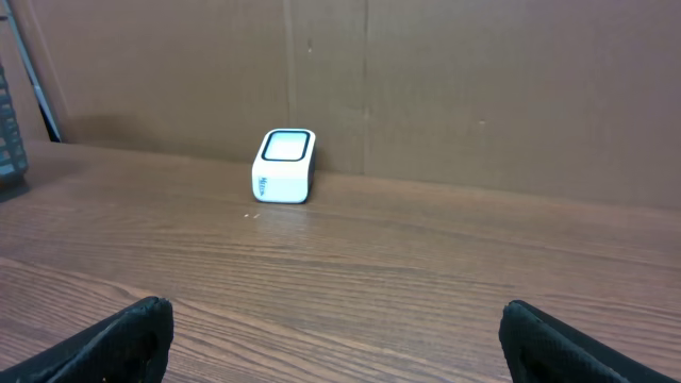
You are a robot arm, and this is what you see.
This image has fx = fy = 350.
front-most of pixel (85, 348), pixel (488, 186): pixel (85, 348)
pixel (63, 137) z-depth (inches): 35.8
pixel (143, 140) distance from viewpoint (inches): 32.0
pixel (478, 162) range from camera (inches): 23.0
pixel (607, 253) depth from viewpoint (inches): 16.7
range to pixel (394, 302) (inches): 13.9
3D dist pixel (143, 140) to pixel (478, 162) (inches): 29.1
